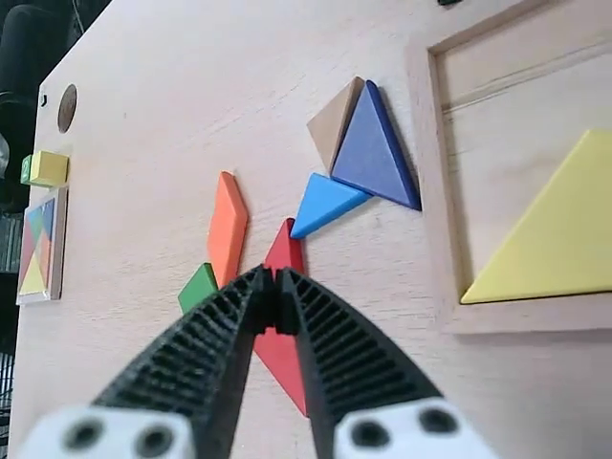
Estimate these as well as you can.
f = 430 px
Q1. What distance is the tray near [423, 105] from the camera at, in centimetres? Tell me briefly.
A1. Looking through the camera, the tray near [423, 105] is about 17.8 cm away.

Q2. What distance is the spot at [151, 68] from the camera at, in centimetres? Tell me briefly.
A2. Looking through the camera, the spot at [151, 68] is about 38.6 cm away.

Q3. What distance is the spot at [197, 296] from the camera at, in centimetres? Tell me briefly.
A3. Looking through the camera, the spot at [197, 296] is about 28.1 cm away.

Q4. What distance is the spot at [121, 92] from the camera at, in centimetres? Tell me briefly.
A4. Looking through the camera, the spot at [121, 92] is about 43.0 cm away.

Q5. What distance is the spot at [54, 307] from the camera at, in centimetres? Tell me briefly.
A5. Looking through the camera, the spot at [54, 307] is about 50.5 cm away.

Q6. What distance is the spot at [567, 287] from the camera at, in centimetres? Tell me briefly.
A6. Looking through the camera, the spot at [567, 287] is about 13.1 cm away.

